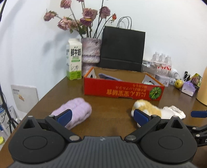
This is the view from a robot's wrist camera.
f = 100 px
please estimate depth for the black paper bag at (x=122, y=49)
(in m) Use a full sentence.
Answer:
The camera is separated from the black paper bag at (x=122, y=49) by 0.523 metres.
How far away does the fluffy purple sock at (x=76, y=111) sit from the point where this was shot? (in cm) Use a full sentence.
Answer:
The fluffy purple sock at (x=76, y=111) sits 20.4 centimetres from the camera.
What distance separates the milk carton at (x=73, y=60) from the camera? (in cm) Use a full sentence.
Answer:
The milk carton at (x=73, y=60) appears at a camera distance of 49.1 centimetres.
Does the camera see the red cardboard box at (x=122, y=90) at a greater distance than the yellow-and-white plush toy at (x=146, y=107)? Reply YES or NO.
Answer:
YES.
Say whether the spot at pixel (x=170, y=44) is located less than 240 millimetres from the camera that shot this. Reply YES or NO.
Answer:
NO.
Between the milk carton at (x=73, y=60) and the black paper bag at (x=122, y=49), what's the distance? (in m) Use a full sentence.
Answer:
distance from the milk carton at (x=73, y=60) to the black paper bag at (x=122, y=49) is roughly 0.284 metres
